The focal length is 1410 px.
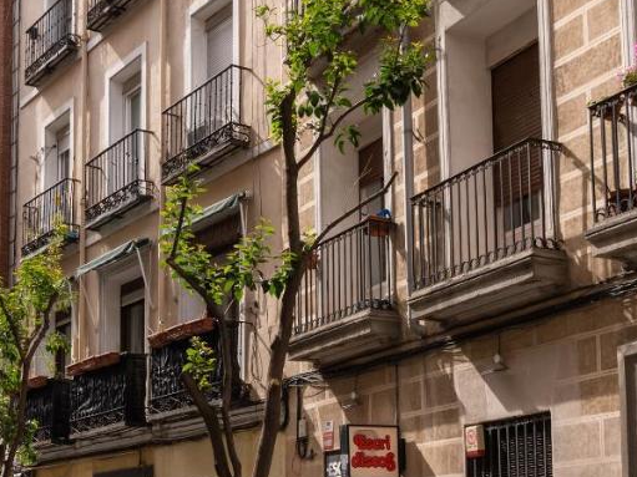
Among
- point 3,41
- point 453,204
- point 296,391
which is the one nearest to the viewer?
point 453,204

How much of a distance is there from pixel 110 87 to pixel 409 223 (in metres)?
10.2

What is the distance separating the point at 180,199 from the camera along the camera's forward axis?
11.7 m

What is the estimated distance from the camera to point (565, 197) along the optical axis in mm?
12577

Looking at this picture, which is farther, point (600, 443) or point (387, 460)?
point (387, 460)

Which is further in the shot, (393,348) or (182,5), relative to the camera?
(182,5)

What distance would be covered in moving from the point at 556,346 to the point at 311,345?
12.8ft

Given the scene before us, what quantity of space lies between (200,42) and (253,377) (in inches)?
219

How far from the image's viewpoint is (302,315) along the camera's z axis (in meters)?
16.7

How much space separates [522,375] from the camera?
42.6 ft

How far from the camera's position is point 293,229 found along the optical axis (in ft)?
33.6

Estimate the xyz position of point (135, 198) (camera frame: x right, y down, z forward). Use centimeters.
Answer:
(-277, -60, 2122)

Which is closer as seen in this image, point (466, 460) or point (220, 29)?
point (466, 460)

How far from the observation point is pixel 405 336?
14.8 m

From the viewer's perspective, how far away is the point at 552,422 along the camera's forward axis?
1257 centimetres

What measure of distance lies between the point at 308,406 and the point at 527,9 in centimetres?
547

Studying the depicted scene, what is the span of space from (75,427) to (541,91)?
1182 cm

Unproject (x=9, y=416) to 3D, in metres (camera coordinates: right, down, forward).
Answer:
(-4.18, 2.41, 18.75)

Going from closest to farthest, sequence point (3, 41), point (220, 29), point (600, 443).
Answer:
1. point (600, 443)
2. point (220, 29)
3. point (3, 41)

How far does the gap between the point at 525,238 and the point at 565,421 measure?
1.95 m

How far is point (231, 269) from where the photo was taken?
11.3m

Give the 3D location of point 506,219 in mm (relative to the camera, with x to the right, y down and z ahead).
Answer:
(1824, -177, 13865)

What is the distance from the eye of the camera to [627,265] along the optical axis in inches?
450
